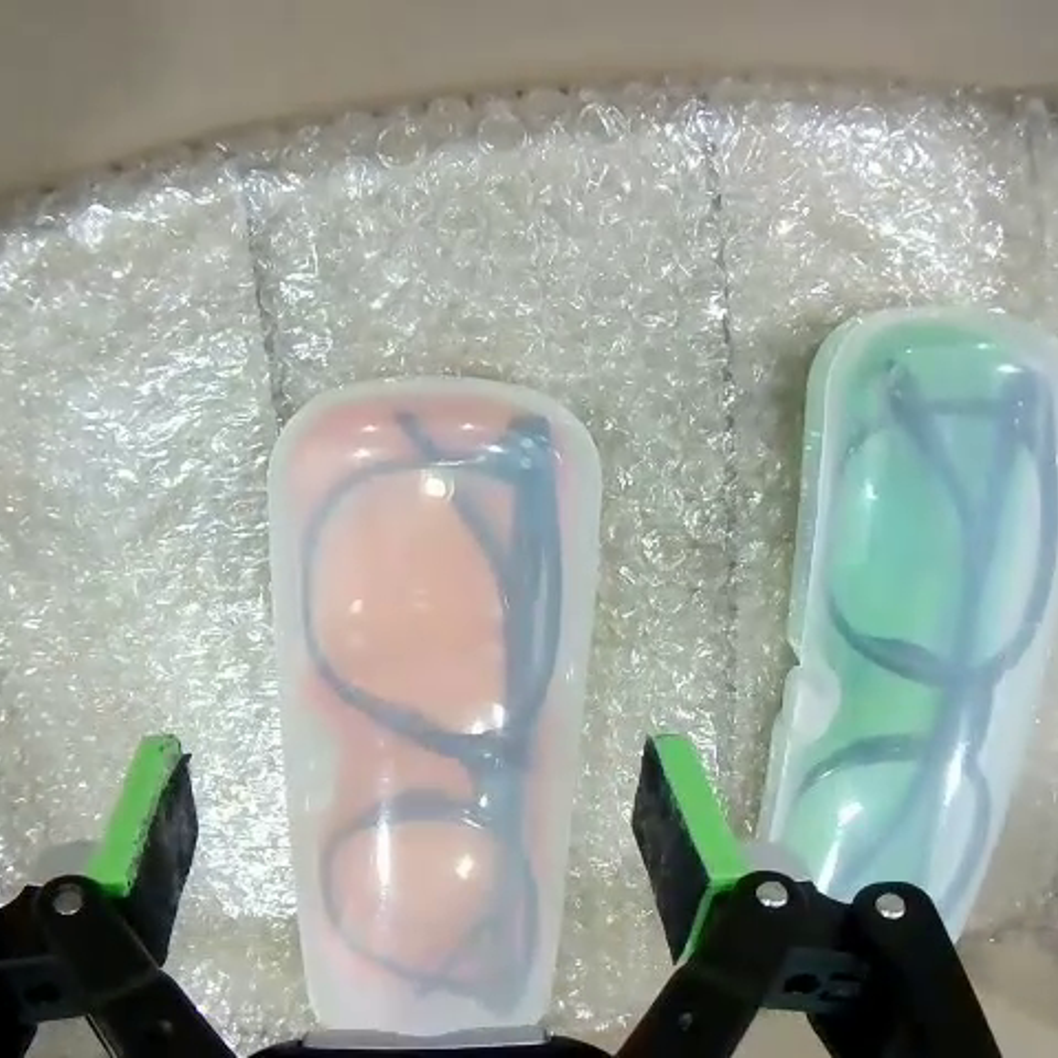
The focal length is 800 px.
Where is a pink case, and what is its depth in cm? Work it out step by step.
Pixel: (435, 686)
Endpoints: (280, 713), (582, 704)
Apparent size = √((582 - 280)² + (713 - 704)²) = 302 px
Real size ≈ 6.8 cm
Depth = focal length × real size / apparent size = 800 × 6.8 / 302 = 18.0 cm
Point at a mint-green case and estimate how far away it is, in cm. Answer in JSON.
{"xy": [929, 598], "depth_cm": 14.0}
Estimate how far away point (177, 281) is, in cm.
15.0
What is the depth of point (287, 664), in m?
0.172
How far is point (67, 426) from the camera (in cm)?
16.0
